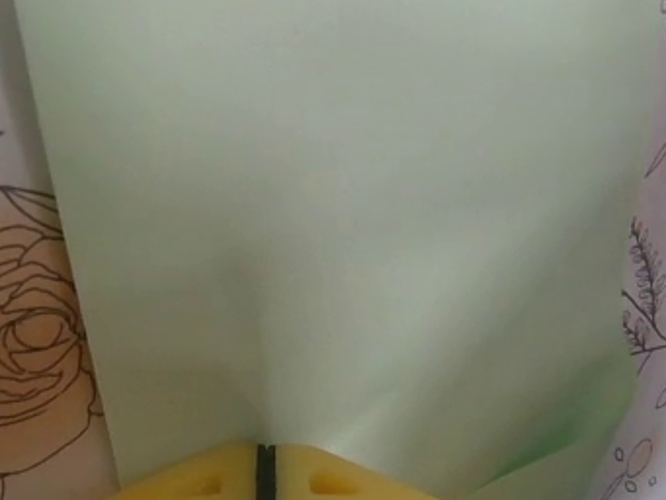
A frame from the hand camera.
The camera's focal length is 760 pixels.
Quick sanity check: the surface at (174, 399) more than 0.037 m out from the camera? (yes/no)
Yes
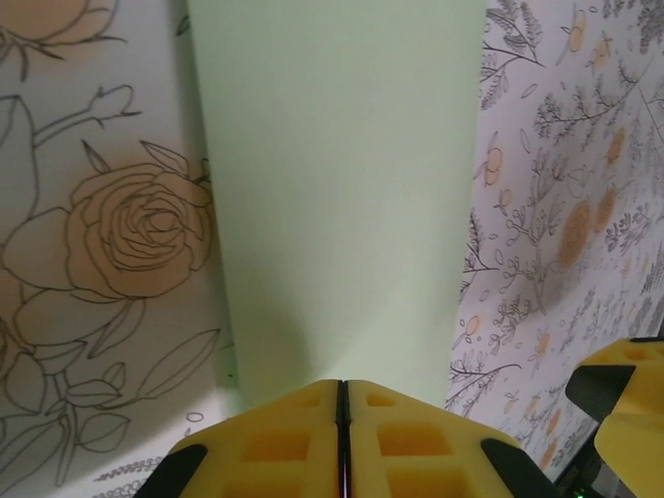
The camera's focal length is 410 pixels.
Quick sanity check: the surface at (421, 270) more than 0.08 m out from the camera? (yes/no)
Yes
